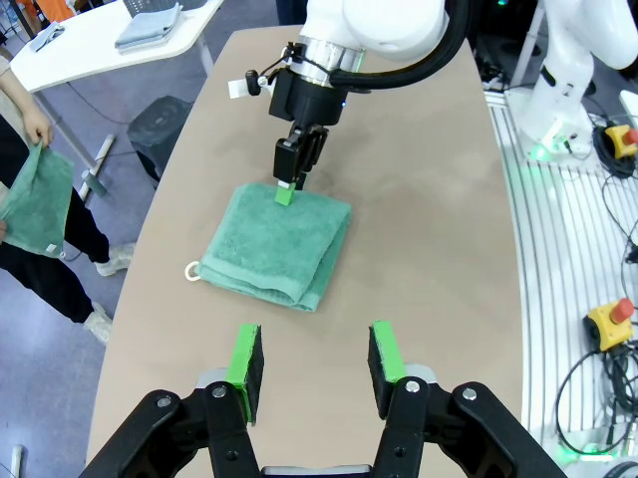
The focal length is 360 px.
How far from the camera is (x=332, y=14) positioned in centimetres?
35.2

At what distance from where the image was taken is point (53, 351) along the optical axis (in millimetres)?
1345

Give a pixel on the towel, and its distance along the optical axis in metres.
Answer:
(274, 243), 0.507 metres

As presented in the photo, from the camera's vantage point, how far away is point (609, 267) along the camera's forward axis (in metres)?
0.58

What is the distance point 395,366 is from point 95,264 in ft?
5.85

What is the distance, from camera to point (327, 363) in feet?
1.43

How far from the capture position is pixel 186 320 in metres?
0.48

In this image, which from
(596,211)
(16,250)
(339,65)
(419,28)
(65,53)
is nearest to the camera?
(419,28)

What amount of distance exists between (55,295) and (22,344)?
2.556ft

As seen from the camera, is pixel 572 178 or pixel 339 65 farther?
pixel 572 178

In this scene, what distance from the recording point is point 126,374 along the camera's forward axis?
1.476 feet

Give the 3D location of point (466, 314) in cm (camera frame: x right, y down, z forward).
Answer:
(19.9, 8.8, 44.7)

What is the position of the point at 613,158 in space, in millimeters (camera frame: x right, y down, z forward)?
(750, -225, 669)

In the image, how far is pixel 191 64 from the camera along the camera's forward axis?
2192 millimetres

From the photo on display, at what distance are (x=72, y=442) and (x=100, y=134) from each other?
1.84 metres

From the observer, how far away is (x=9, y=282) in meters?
1.54

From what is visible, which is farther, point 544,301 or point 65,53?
point 65,53

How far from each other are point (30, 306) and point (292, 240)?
69.77 inches
